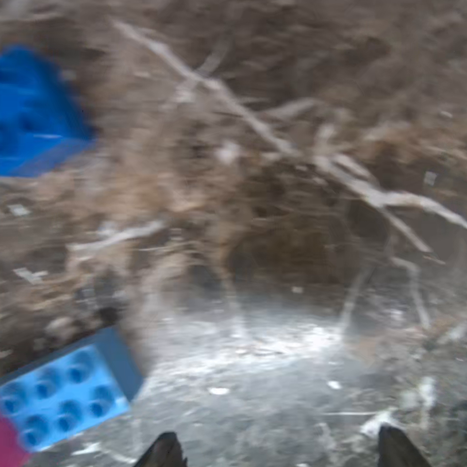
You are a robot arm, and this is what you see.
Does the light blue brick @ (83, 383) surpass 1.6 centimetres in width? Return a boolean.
true

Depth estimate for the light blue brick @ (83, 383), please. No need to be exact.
0.14 metres

